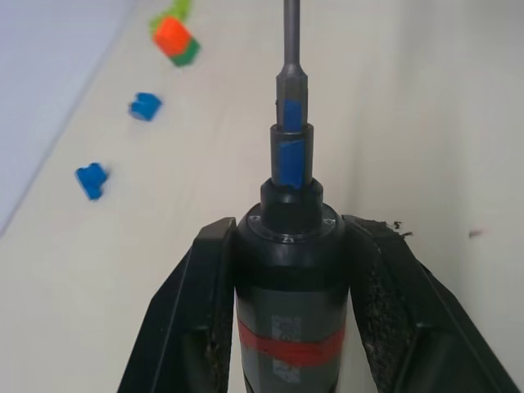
Question: Width across the orange block, please. Reply in plain English.
Answer: To grasp the orange block, the gripper must open about 4.6 centimetres.

